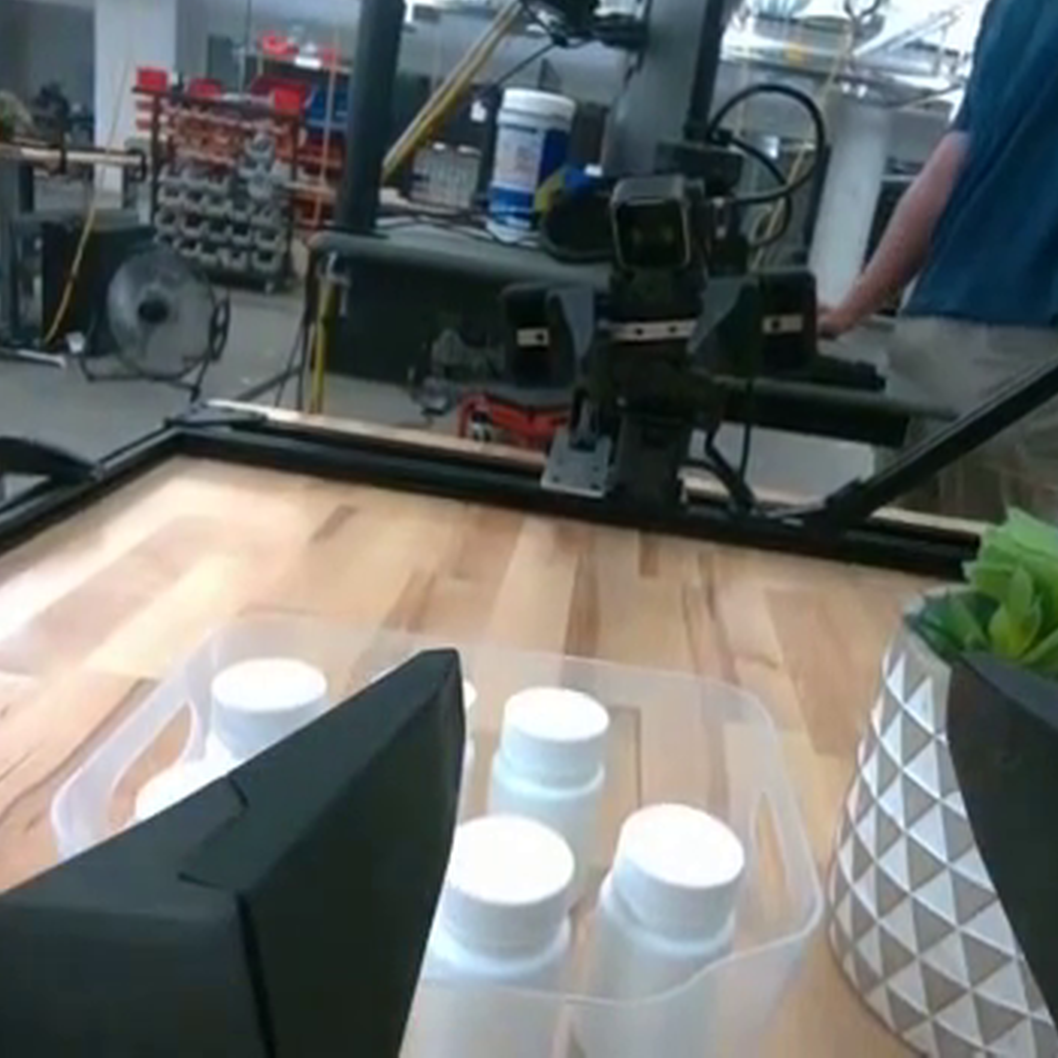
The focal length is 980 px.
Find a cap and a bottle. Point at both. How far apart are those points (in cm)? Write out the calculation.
Cap: pixel (678, 875), depth: about 27.8 cm
Bottle: pixel (548, 760), depth: about 33.8 cm
Offset in the image plane: about 4.5 cm
Depth offset = 33.8 - 27.8 = 6.0 cm
Distance = sqrt(offset in the image plane^2 + depth offset^2) = sqrt(4.5^2 + 6.0^2) = 7.5 cm
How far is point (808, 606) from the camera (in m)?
0.695
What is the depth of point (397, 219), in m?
1.312
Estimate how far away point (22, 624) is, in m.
0.492
